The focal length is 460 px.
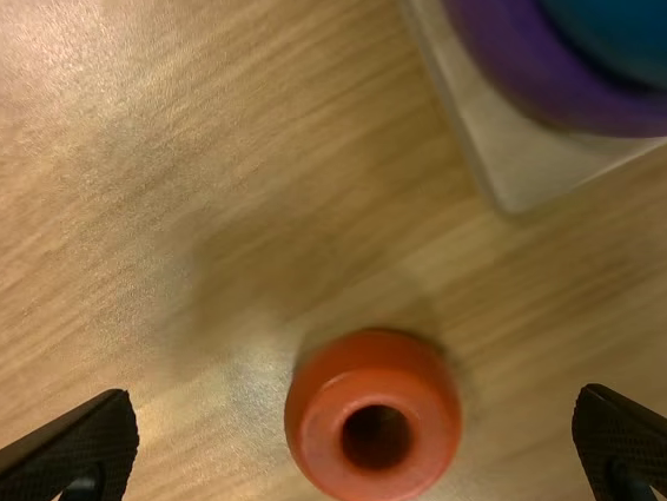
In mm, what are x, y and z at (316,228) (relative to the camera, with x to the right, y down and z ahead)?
(-4, -6, 116)

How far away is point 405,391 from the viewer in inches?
4.10

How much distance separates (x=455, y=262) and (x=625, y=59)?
6.4cm

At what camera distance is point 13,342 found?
12.2cm

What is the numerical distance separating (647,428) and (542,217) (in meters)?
0.06

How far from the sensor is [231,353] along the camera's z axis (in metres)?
0.12

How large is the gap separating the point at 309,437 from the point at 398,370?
0.087 ft

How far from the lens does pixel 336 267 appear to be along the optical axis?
118 mm

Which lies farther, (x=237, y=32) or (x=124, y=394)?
(x=237, y=32)

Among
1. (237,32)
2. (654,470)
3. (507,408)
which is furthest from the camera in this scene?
(507,408)

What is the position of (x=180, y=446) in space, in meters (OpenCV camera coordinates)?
(-0.042, 0.054, 0.129)

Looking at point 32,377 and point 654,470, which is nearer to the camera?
point 654,470

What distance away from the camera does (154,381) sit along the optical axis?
0.409 feet

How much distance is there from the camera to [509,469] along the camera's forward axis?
0.428ft

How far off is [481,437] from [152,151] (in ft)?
0.38

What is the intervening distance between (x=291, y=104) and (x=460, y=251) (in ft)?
0.18

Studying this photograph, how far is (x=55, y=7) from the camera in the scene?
0.344ft

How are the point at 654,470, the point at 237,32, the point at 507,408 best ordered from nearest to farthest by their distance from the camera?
the point at 654,470 < the point at 237,32 < the point at 507,408

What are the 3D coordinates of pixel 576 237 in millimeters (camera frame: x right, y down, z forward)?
(63, -3, 116)

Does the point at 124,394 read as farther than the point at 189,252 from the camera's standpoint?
No

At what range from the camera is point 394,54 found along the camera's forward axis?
0.350 feet

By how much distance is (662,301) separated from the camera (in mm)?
120

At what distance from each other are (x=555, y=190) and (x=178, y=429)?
0.11m
